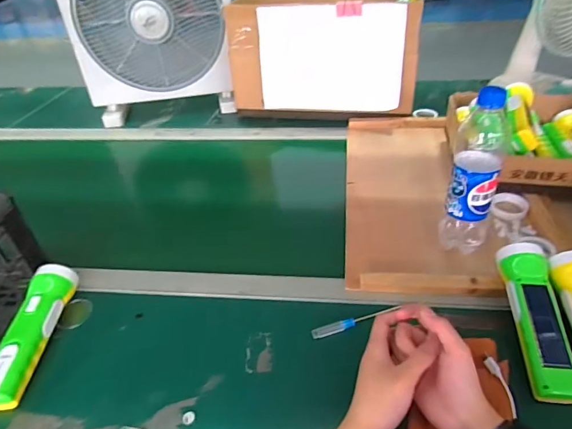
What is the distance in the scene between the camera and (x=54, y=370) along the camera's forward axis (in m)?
0.492

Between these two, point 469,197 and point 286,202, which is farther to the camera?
point 286,202

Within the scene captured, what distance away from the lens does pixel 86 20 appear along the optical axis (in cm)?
89.7

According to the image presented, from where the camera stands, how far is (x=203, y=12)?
911 mm

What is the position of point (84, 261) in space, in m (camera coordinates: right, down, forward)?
(-0.651, 0.149, 1.318)

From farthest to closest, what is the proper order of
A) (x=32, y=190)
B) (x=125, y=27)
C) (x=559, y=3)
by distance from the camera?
(x=32, y=190) → (x=125, y=27) → (x=559, y=3)

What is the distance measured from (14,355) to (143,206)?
0.821 metres

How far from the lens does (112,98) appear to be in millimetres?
1005

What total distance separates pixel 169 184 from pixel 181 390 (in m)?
0.834

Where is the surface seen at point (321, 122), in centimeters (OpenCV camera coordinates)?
(8.5, -21.8, 93.2)

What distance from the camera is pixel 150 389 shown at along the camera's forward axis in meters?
0.459

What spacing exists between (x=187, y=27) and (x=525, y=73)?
812 mm

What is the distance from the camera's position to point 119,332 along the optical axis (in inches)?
20.59

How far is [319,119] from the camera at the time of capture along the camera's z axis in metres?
0.929

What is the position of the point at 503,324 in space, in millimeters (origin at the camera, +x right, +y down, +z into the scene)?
(263, 132, 482)

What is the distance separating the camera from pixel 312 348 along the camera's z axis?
1.555 feet

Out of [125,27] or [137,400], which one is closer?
[137,400]

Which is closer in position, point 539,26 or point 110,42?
point 539,26

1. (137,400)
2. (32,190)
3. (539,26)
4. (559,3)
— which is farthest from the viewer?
(32,190)

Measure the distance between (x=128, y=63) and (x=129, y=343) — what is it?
724 mm

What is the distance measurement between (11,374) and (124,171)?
30.98 inches

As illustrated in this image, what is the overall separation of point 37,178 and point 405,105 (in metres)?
1.139

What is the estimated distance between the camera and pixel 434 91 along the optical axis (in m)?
1.062
